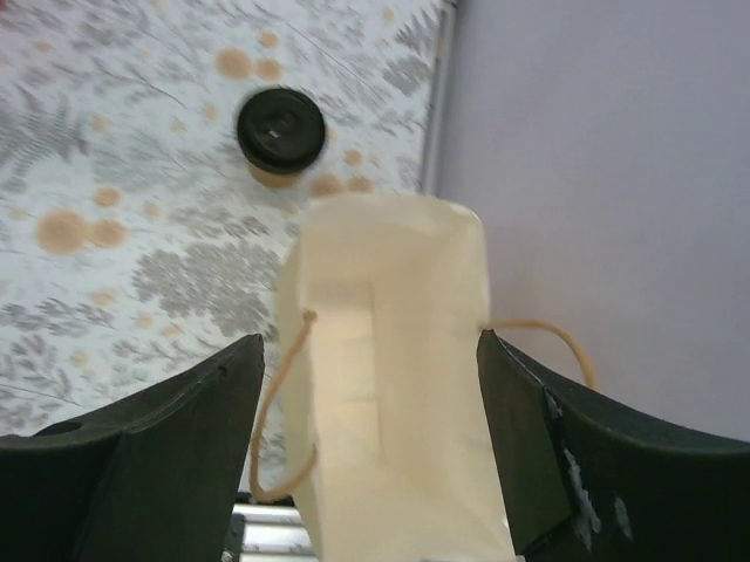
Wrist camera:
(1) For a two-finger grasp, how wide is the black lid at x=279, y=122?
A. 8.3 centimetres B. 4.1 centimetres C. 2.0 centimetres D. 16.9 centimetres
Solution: A. 8.3 centimetres
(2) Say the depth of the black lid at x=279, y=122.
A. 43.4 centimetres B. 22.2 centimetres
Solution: A. 43.4 centimetres
